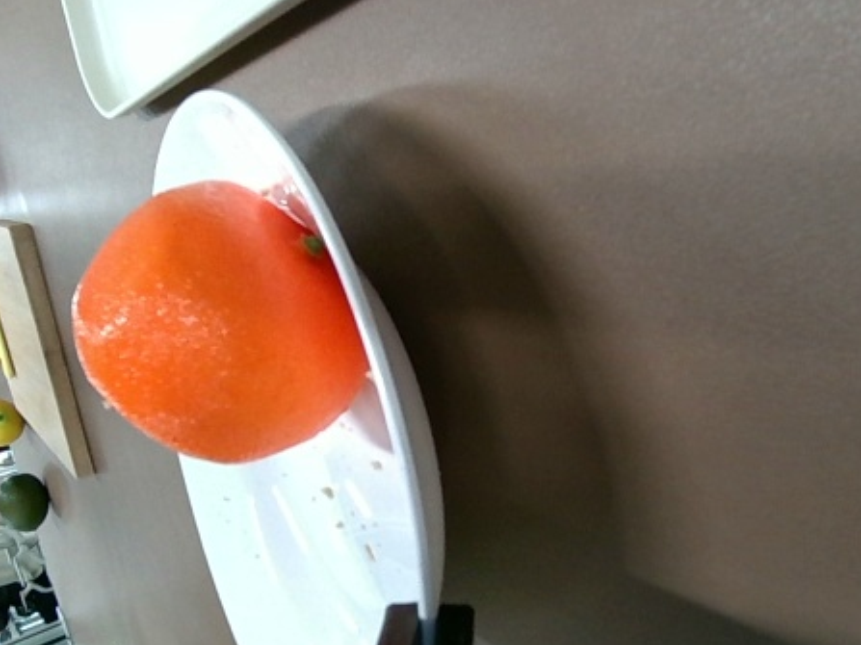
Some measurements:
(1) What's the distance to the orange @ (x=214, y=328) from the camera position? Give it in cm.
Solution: I'd estimate 17.6 centimetres.
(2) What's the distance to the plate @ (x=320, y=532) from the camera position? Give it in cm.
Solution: I'd estimate 25.9 centimetres.
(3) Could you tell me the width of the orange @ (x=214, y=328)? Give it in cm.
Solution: roughly 7.2 centimetres
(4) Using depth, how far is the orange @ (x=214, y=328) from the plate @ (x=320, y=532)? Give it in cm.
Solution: Around 10.6 centimetres.
